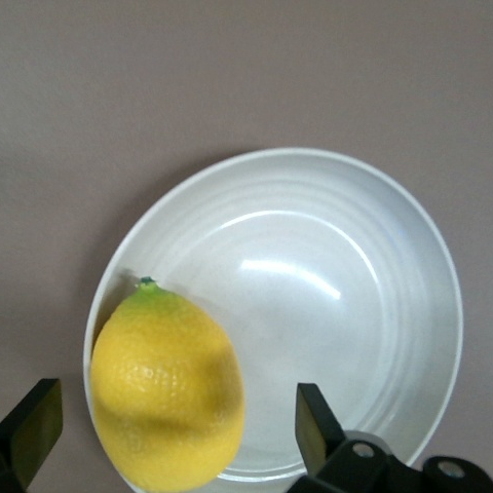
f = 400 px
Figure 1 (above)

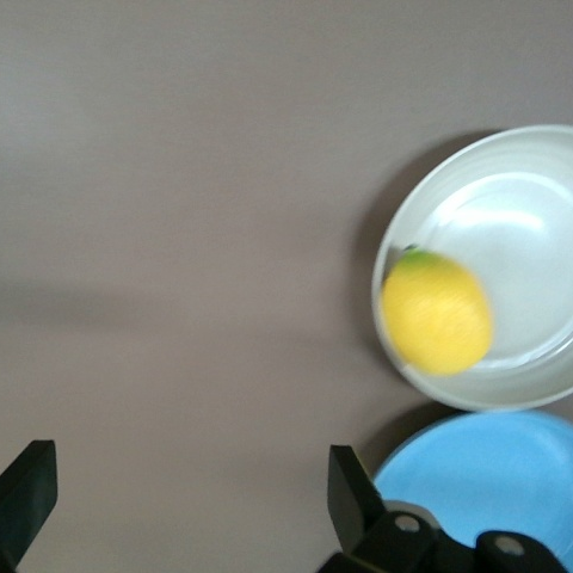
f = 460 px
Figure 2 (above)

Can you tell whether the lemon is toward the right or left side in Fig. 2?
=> right
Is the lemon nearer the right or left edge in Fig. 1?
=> left
